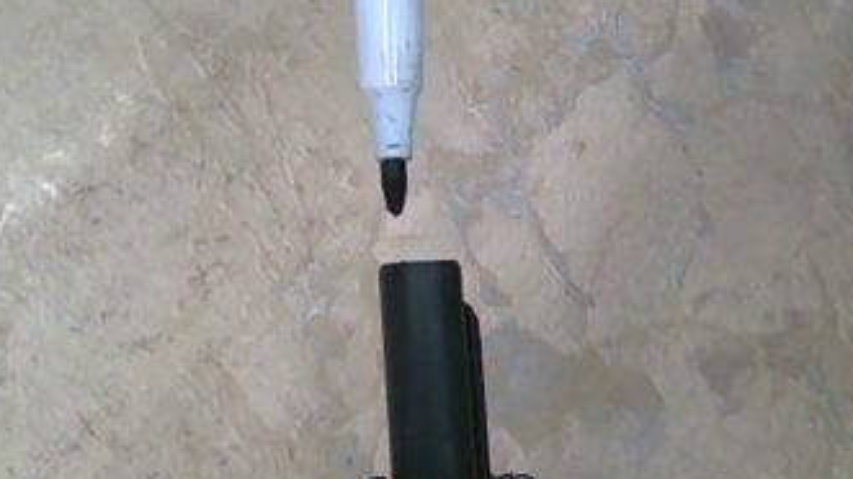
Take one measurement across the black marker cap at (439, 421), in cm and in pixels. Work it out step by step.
Actual size ~ 1.2 cm
Edges: (390, 425), (485, 419)
Size in the image = sqrt((485 - 390)**2 + (425 - 419)**2) = 95 px
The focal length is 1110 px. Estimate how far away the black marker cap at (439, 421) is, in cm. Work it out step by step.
Distance from the camera = focal length * actual size / size in the image = 1110 * 1.2 / 95 = 14.0 cm
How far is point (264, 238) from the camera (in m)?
0.244
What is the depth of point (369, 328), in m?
0.243
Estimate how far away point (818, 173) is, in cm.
30.2
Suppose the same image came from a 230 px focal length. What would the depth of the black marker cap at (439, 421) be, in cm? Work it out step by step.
Distance from the camera = focal length * actual size / size in the image = 230 * 1.2 / 95 = 2.9 cm
